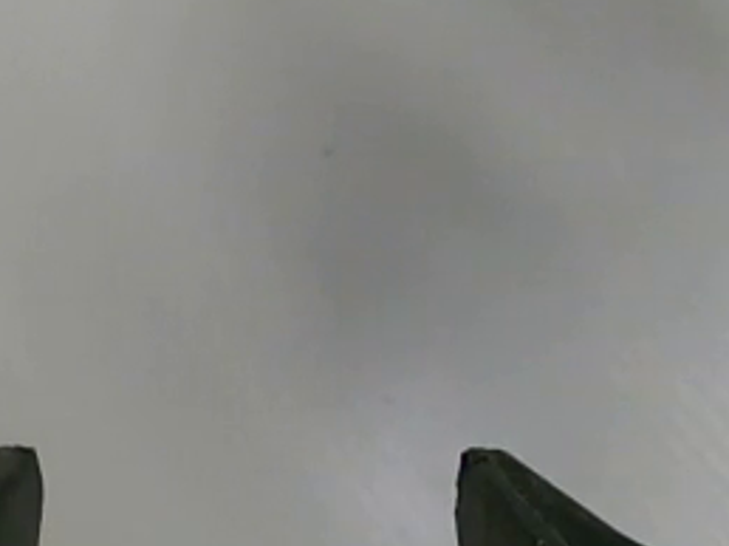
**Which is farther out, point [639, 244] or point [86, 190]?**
Point [86, 190].

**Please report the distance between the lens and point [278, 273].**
12.8 in.

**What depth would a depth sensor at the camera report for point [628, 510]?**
12.0 in.

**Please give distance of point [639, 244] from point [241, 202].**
4.4 in.

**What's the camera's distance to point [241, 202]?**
12.8 in.

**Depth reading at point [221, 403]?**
13.3 in.

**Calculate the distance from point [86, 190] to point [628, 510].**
7.2 in.

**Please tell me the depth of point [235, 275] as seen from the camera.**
13.0 in.

